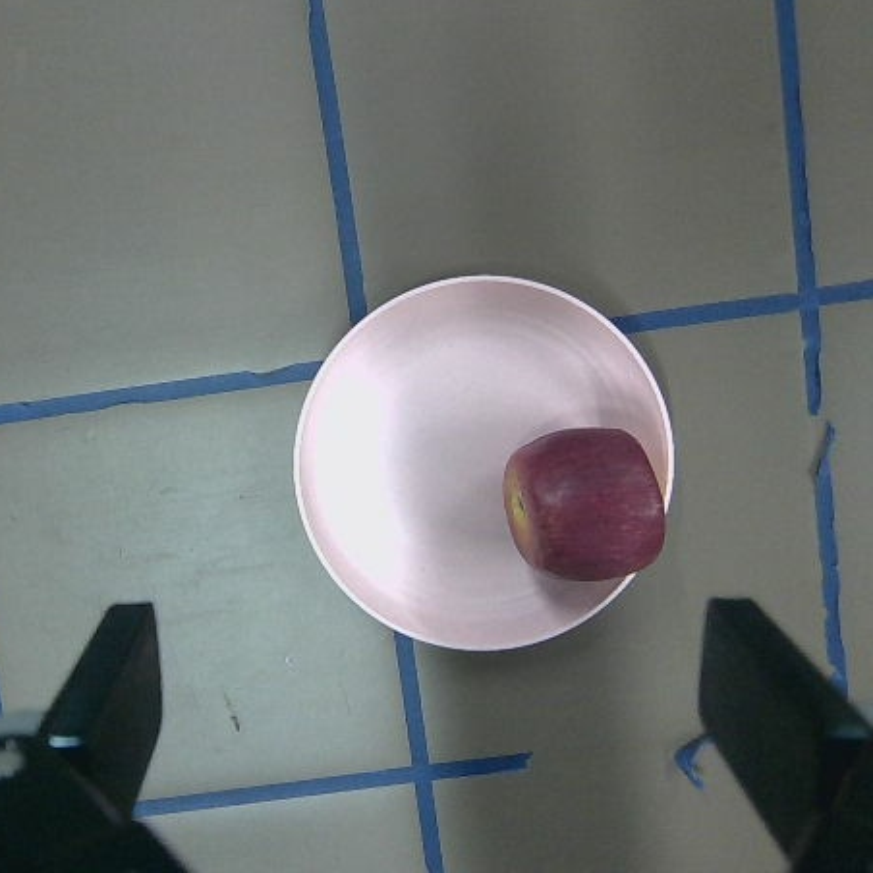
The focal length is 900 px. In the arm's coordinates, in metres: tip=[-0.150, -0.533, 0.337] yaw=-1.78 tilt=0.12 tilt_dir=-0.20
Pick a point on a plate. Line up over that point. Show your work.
Plate: pixel (406, 468)
Where the gripper would land: (400, 422)
Gap right in the image: about 0.003 m
Gap up in the image: about -0.025 m
Image right, in the arm's axes = (cos(yaw), sin(yaw)) = (cos(-1.78), sin(-1.78)) = (-0.208, -0.978)
Image up, in the arm's axes = (-sin(yaw), cos(yaw)) = (0.978, -0.208)
Move = gap right * image right + gap up * image up = 0.003 * (-0.208, -0.978) + (-0.025) * (0.978, -0.208) = (-0.025, 0.002) m
Target = tip + move = (-0.150, -0.533) + (-0.025, 0.002) = (-0.175, -0.531) m
Length of the move = sqrt((-0.025)^2 + 0.002^2) = 0.025 m
Lined up already (within 0.02 m)? 0.025 >= 0.02, so no
